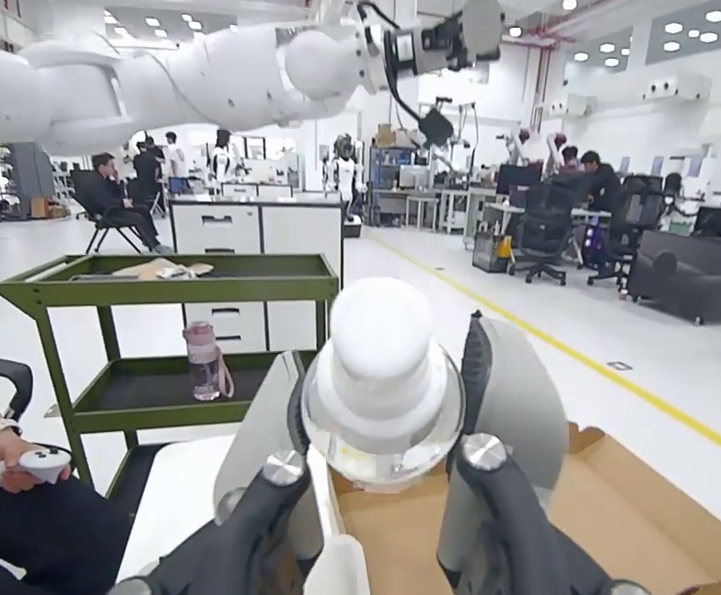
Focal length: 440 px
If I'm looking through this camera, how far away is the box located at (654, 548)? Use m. 0.43 meters
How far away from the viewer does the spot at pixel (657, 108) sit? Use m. 5.42 meters
